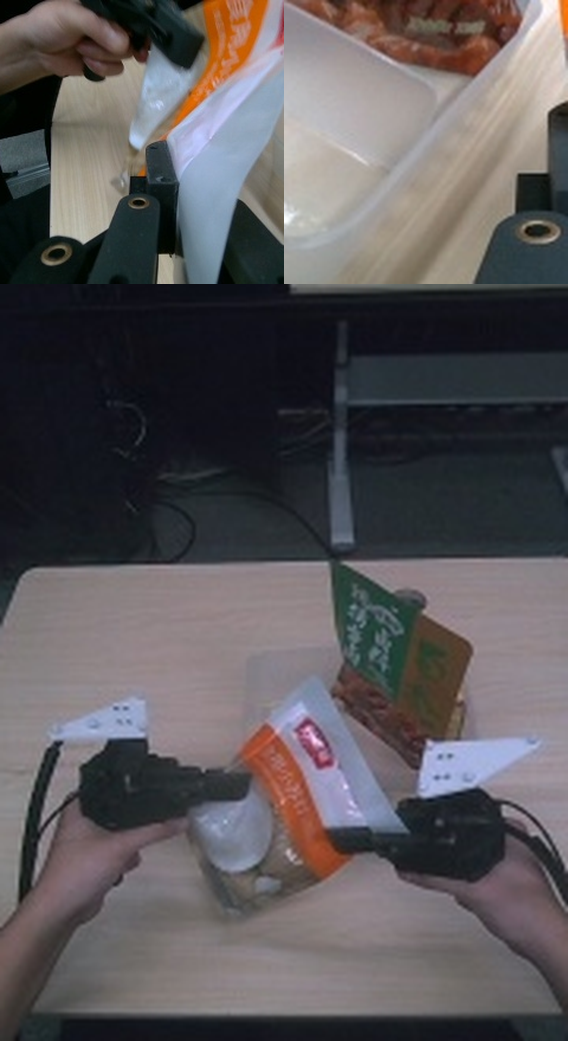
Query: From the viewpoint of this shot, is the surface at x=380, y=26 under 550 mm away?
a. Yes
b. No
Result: a. Yes
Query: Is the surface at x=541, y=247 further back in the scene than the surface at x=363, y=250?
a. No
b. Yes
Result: a. No
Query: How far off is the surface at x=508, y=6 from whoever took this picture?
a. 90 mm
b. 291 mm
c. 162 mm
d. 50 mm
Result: b. 291 mm
